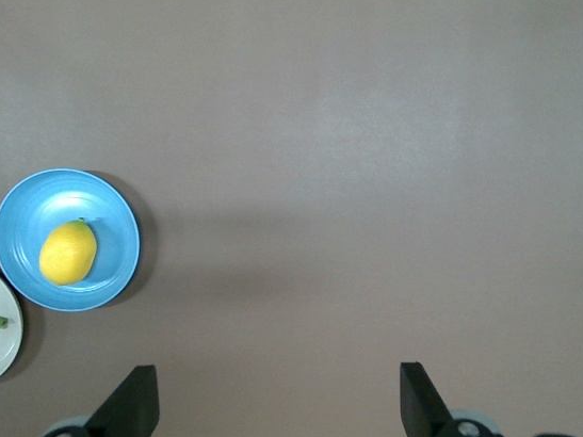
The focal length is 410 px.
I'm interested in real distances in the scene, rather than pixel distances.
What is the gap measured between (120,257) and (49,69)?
0.889 feet

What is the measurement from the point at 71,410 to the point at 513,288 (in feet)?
2.203

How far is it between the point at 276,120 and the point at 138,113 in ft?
0.621

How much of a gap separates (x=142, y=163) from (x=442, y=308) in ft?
1.543

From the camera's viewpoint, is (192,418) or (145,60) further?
(192,418)

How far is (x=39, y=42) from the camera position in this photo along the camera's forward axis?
0.562 m

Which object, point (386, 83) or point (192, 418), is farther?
point (192, 418)

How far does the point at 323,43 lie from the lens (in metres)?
0.549

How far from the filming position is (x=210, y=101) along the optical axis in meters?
0.563

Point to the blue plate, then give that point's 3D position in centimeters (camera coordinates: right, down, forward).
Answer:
[116,228], at (-24.1, 1.4, 57.7)

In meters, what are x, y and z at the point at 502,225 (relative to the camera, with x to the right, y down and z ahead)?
(0.298, 0.010, 0.568)

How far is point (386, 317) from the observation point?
0.587 meters

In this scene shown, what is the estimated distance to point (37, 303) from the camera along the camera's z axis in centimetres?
57.8

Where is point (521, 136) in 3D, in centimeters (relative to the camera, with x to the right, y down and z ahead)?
(31.8, -11.3, 55.3)

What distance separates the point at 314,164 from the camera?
1.861 ft

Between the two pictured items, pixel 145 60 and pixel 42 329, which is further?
pixel 42 329

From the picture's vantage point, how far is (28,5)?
55.7 centimetres

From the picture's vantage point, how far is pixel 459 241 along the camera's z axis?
572 millimetres

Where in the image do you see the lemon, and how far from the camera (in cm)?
(68, 252), 52.6 cm
